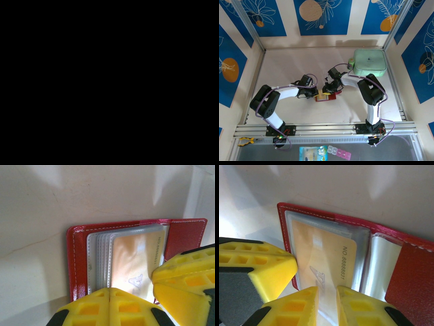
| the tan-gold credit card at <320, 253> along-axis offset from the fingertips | 1.1 cm |
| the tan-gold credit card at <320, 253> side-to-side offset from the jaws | left by 0.6 cm |
